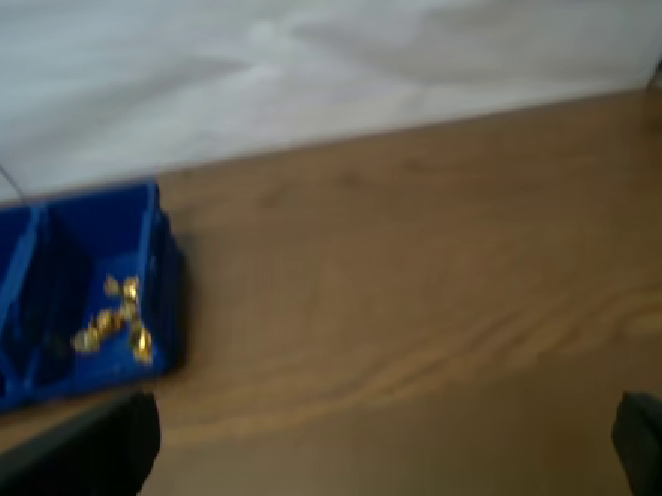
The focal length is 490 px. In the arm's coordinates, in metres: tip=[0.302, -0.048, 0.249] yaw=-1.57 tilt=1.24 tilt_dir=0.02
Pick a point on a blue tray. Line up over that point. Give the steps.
Blue tray: at (26, 259)
Going straight down, the gripper lands: below the picture
Error right in the picture ≈ -0.289 m
Error up in the picture ≈ 0.191 m
Picture right, in the arm's axes = (cos(yaw), sin(yaw)) = (cos(-1.57), sin(-1.57)) = (0.001, -1.000)
Picture up, in the arm's axes = (-sin(yaw), cos(yaw)) = (1.000, 0.001)
Move = error right * picture right + error up * picture up = -0.289 * (0.001, -1.000) + 0.191 * (1.000, 0.001) = (0.191, 0.289) m
Goal = tip + move = (0.302, -0.048) + (0.191, 0.289) = (0.493, 0.241) m
Length of the move = sqrt(0.191^2 + 0.289^2) = 0.346 m
Lined up before the move (within 0.02 m)? 0.346 >= 0.02, so no
